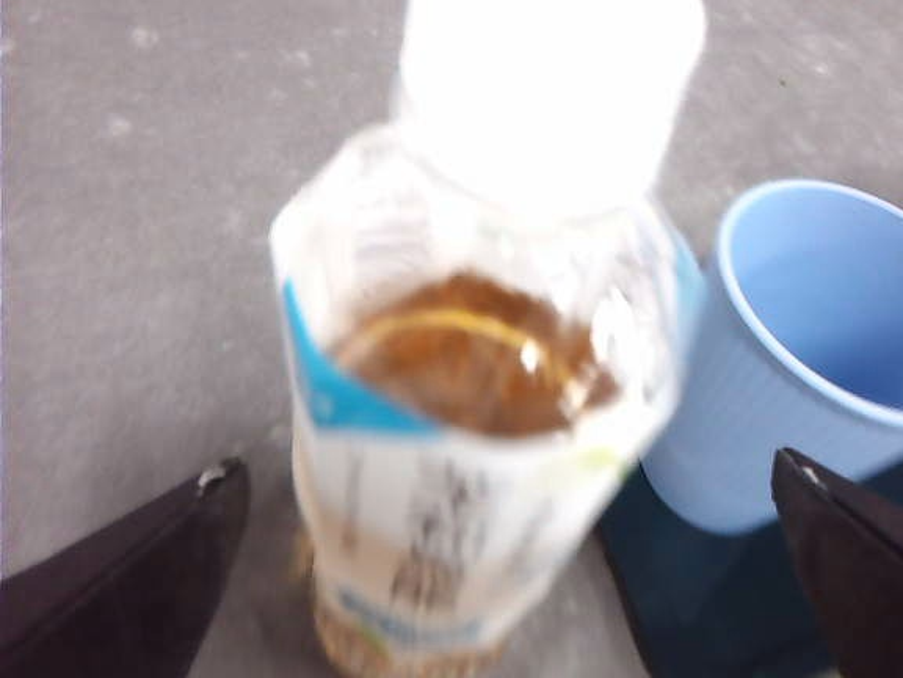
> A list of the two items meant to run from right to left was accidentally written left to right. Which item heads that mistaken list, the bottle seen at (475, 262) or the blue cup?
the bottle
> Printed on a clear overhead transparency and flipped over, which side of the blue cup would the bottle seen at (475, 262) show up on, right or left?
right
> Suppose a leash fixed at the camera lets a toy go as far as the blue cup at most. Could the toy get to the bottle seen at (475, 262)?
yes
